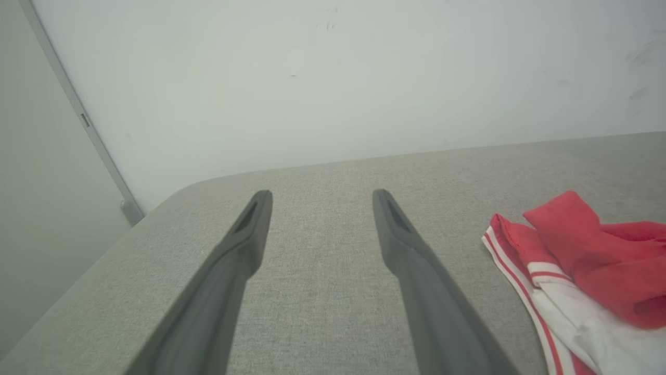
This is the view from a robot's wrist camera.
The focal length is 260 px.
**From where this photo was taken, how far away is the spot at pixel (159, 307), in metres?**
~0.258 m

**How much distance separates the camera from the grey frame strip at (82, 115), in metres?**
~0.688 m

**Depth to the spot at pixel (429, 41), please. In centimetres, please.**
~57.4 cm

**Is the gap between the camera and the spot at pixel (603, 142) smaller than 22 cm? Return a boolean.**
False

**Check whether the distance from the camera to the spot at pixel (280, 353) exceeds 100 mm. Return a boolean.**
True

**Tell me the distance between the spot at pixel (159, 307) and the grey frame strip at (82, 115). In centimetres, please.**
~75.5 cm

